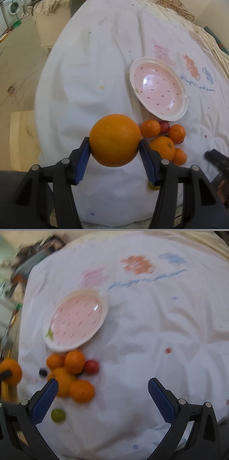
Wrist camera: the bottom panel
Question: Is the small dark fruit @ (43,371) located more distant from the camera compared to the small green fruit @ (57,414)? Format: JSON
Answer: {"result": true}

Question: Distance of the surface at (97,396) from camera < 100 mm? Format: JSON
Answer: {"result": false}

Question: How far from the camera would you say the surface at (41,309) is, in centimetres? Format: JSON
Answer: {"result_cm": 33.2}

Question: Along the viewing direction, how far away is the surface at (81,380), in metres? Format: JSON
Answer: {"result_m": 0.179}

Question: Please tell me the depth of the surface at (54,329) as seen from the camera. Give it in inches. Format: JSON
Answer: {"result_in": 11.0}

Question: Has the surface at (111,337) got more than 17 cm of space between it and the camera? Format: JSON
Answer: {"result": true}

